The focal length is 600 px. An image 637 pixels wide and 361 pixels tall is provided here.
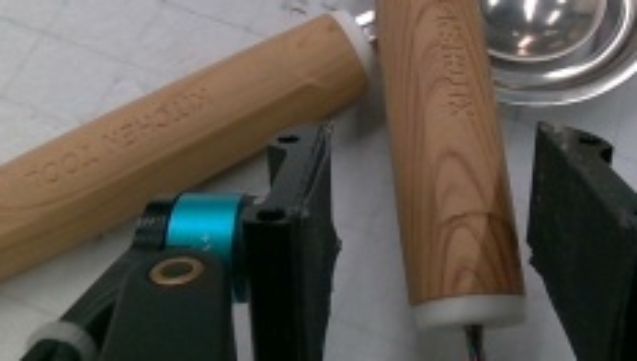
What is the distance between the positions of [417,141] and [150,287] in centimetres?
5.9

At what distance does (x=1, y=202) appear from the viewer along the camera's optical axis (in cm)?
12.3

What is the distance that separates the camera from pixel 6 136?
14.6 centimetres

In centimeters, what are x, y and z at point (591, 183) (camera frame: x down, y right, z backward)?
(0.0, 3.7, -7.8)

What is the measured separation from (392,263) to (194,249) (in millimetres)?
66

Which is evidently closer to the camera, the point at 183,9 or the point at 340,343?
the point at 340,343

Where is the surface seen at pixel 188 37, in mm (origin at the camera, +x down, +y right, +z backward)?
(-37, -33, -154)

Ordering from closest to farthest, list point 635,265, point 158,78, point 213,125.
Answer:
1. point 635,265
2. point 213,125
3. point 158,78

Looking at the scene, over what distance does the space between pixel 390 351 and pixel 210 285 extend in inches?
2.70

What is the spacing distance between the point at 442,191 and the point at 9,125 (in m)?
0.105

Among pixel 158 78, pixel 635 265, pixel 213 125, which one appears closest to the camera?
pixel 635 265

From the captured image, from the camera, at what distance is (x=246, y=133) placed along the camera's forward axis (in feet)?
0.421

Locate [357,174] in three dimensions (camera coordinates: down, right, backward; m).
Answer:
(-0.001, 0.009, -0.139)

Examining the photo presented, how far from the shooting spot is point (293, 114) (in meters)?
0.130

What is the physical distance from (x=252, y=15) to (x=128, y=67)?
0.033m

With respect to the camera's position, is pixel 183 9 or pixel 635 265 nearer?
pixel 635 265

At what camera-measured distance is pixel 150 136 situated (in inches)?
4.92

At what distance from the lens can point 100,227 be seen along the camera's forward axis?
0.130 m

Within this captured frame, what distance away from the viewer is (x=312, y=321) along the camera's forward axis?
0.081 m

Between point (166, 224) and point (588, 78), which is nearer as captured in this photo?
point (166, 224)

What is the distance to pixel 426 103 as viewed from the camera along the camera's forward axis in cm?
11.1

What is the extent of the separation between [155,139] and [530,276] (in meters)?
0.084

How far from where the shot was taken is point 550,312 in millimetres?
126
